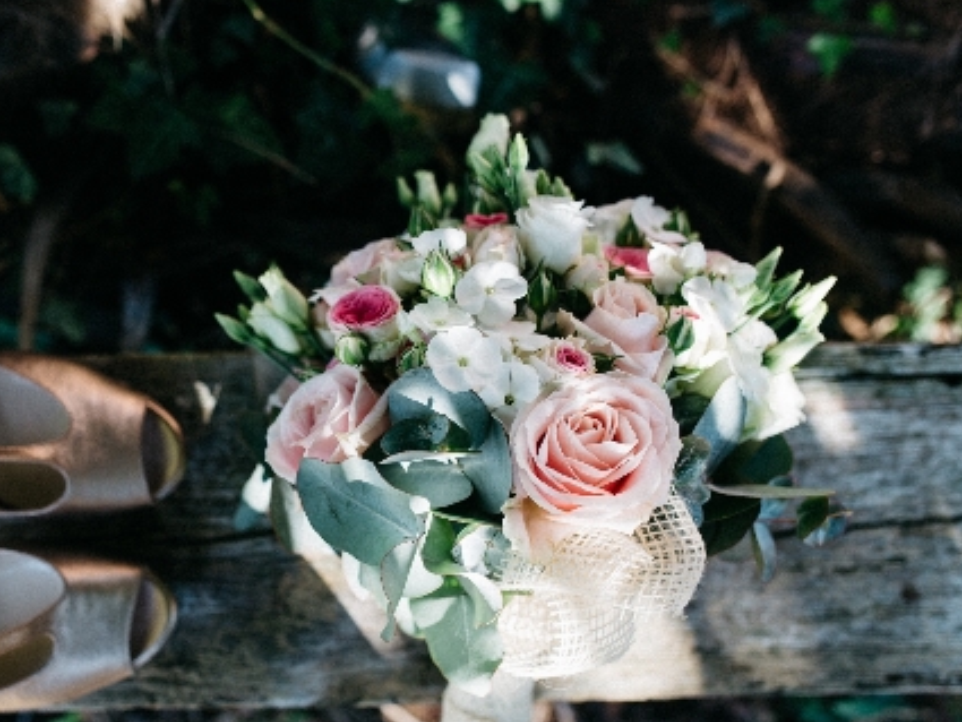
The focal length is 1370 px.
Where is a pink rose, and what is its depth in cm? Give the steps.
Position in the image: (596, 451)
Edges: (514, 483), (675, 422)
Size in pixels = √((675 - 514)² + (483 - 422)²) = 172 px
Real size ≈ 5.7 cm
Distance from the camera = focal length · real size / size in pixels = 1370 · 5.7 / 172 = 45.4 cm
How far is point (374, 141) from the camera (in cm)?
78.0
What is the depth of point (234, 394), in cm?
68.7
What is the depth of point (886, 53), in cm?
81.6
